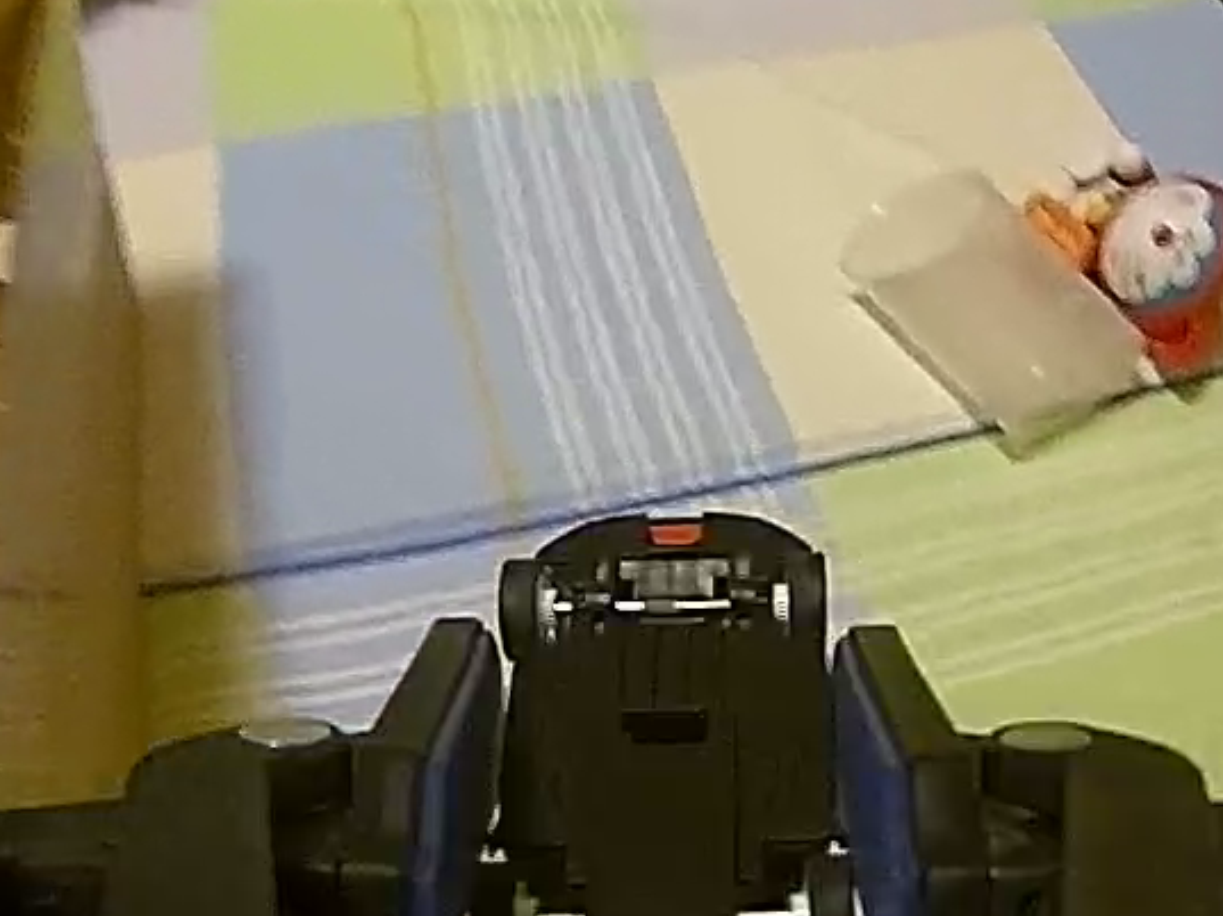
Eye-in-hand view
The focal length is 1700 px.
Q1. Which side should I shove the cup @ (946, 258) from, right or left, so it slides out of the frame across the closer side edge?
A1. left

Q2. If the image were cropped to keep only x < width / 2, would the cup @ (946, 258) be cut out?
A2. yes

